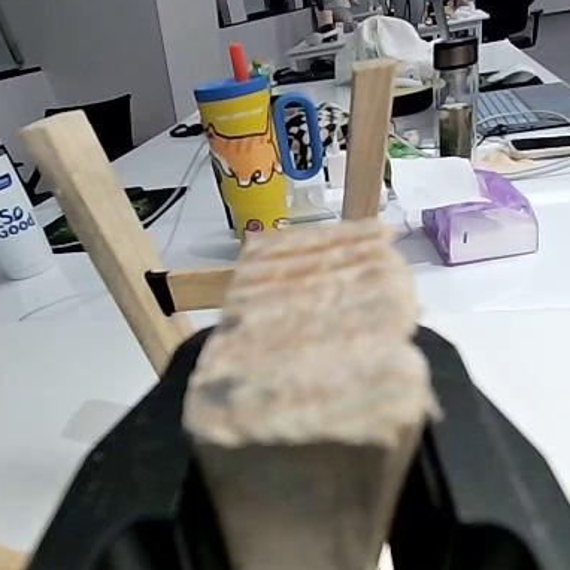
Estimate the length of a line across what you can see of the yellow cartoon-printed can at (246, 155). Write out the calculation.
Actual size ≈ 9.0 cm
Opposite edges: (212, 164), (287, 145)
Size in pixels = √((287 - 212)² + (164 - 145)²) = 77 px
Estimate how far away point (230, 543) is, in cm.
6.5
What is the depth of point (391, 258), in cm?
7.4
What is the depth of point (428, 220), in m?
0.545
